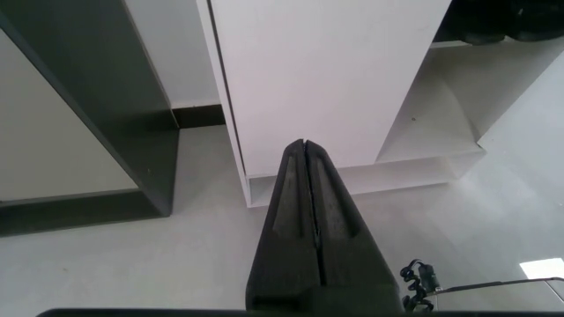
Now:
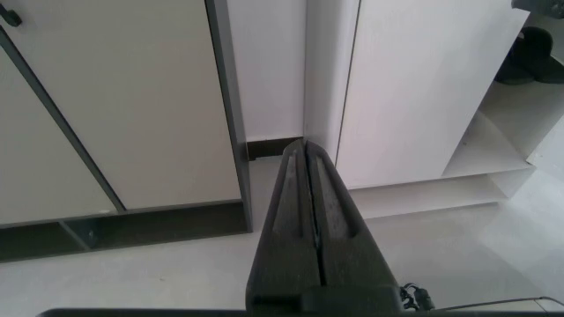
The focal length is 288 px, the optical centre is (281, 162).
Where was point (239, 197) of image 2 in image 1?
[136, 186]
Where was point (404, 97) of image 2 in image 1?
[308, 76]
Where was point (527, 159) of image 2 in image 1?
[478, 142]
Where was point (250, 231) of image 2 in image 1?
[166, 215]
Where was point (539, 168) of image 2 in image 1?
[489, 152]
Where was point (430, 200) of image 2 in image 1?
[372, 180]
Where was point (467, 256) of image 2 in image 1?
[401, 244]
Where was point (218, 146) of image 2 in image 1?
[79, 137]
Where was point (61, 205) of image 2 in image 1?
out of view
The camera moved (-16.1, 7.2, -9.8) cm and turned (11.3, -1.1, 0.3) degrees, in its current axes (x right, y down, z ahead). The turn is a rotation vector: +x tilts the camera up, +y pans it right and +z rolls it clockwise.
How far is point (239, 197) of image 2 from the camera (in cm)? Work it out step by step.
Same point in image 1: (136, 186)
Lens distortion: small
With the camera's turn undone = (136, 186) rotated by (-11.3, 1.1, -0.3) degrees = (138, 245)
Parallax in x = 138 - 239 = -101 px
Pixels from centre = 138 - 281 = -143 px
Depth = (focal length * move right - pixels from centre * move ahead) / parallax = (288 * (-16.1) - (-143) * (-9.8)) / (-101) = (-4636.8 - 1401.4) / (-101) = -6038.2 / (-101) = 59.8 cm
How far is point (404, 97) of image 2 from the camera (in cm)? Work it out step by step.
Same point in image 1: (308, 76)
Lens distortion: small
With the camera's turn undone = (308, 76) rotated by (-11.3, 1.1, -0.3) degrees = (312, 135)
Parallax in x = 312 - 404 = -92 px
Pixels from centre = 312 - 281 = 31 px
Depth = (focal length * move right - pixels from centre * move ahead) / parallax = (288 * (-16.1) - 31 * (-9.8)) / (-92) = (-4636.8 - (-303.8)) / (-92) = -4333 / (-92) = 47.1 cm
